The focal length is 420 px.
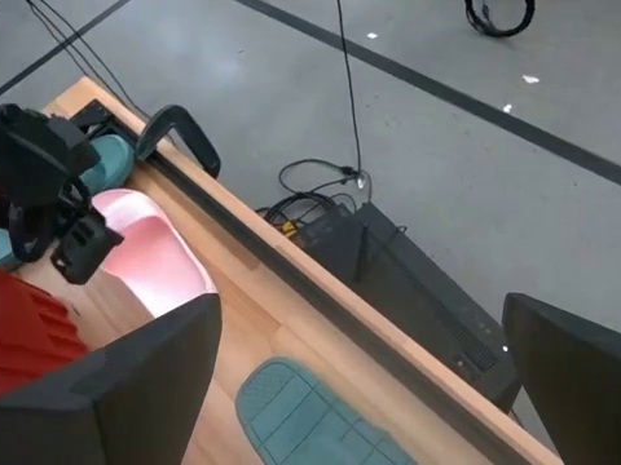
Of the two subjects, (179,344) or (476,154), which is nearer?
(179,344)

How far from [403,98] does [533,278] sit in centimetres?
87.0

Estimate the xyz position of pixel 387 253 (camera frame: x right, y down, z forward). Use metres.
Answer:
(0.159, 0.044, 0.852)

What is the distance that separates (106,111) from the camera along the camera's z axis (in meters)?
0.676

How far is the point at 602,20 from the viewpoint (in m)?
1.606

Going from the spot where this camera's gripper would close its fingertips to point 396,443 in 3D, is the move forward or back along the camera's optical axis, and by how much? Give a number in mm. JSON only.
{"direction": "forward", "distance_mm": 236}

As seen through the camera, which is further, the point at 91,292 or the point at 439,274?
the point at 439,274

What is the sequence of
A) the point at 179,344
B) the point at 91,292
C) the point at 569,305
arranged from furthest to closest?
1. the point at 569,305
2. the point at 91,292
3. the point at 179,344

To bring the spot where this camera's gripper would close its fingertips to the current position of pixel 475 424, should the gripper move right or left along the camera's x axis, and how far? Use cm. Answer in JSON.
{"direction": "right", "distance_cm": 13.4}

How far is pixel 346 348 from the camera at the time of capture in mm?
435

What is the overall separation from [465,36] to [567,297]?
3.885ft

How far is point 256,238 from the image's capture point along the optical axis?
51.6 centimetres

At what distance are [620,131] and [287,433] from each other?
1.569 meters

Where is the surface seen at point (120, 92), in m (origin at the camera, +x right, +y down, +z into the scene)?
(-0.941, -0.699, 2.109)

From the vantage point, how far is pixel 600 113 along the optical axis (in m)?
1.423

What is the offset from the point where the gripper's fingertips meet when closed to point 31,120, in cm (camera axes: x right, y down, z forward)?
(-20.7, -9.6, 18.5)

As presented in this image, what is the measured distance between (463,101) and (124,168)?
1.382m

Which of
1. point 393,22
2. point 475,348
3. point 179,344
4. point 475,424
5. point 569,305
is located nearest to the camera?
point 179,344

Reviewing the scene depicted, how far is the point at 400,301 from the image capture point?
0.800 m

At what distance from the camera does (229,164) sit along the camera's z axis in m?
1.715

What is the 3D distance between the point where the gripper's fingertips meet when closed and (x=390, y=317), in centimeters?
70.9

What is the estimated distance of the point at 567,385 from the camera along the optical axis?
0.080 m

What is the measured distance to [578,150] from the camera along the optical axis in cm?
138.0

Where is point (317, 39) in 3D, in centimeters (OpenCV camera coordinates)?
(3.6, -91.1, 195.9)

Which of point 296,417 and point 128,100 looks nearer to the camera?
point 296,417

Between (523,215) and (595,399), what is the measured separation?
141.1 centimetres

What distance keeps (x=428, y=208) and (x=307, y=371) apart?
1.118 metres
